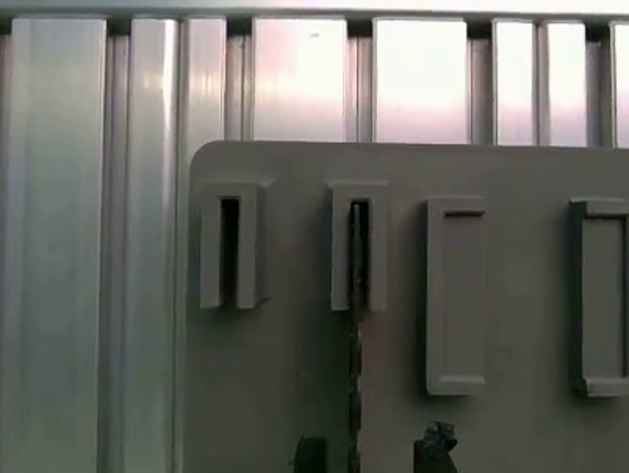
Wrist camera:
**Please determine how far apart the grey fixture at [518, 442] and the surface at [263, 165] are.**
11.7 centimeters

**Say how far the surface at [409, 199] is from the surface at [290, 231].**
3.8 centimeters

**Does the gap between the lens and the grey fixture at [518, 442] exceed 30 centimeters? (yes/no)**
No

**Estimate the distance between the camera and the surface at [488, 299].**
19.3 centimeters

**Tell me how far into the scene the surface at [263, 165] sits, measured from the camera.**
19.3 centimeters

